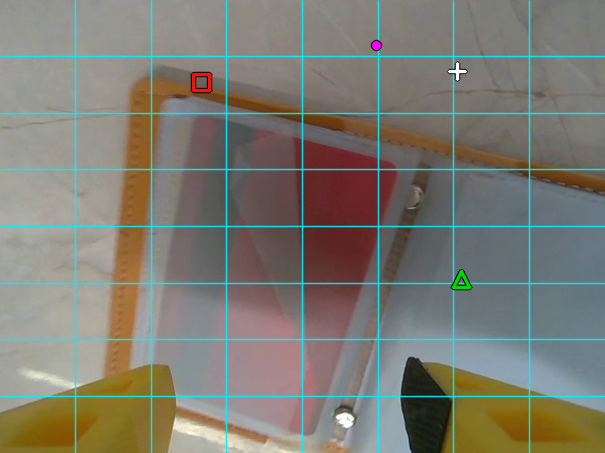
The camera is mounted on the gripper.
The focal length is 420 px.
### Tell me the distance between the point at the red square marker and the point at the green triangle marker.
Estimated: 8.5 cm.

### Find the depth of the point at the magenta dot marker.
Depth: 10.5 cm.

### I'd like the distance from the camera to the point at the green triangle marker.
Its depth is about 10.4 cm.

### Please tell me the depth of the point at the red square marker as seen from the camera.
I'd say 11.3 cm.

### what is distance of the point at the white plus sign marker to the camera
The depth is 10.4 cm.

